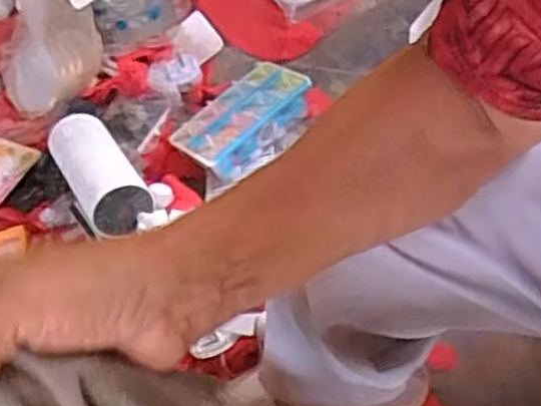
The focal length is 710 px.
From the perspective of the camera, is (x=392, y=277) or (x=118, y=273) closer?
(x=118, y=273)

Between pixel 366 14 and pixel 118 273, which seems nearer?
pixel 118 273

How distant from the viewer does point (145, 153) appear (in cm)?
101.2

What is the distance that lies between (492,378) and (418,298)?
40.5 cm

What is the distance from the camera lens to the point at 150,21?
111.5 centimetres

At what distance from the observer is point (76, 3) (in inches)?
43.80

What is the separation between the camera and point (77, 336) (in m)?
0.271

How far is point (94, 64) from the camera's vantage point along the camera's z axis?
3.639 ft

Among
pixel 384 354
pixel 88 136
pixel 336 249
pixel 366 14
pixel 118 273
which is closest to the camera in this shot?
pixel 118 273

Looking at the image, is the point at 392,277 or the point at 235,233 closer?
the point at 235,233

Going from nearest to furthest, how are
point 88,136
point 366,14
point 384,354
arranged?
point 384,354 → point 88,136 → point 366,14

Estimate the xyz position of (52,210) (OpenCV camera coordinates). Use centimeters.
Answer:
(-28.0, 1.0, 94.5)

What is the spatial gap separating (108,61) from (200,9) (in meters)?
0.167

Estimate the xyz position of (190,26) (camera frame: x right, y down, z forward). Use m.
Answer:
(-0.122, -0.275, 1.132)

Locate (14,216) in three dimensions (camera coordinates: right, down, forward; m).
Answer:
(-0.342, 0.018, 0.985)

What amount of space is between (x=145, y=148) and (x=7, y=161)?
18.5 cm

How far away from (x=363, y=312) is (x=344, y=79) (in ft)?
2.234

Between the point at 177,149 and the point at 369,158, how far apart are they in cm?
66.9

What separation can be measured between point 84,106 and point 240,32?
267 millimetres

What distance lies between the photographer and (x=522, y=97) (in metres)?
0.337

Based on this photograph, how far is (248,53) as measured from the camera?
3.655 feet

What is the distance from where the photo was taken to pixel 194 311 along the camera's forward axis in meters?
0.298

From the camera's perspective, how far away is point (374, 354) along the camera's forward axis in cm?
47.5
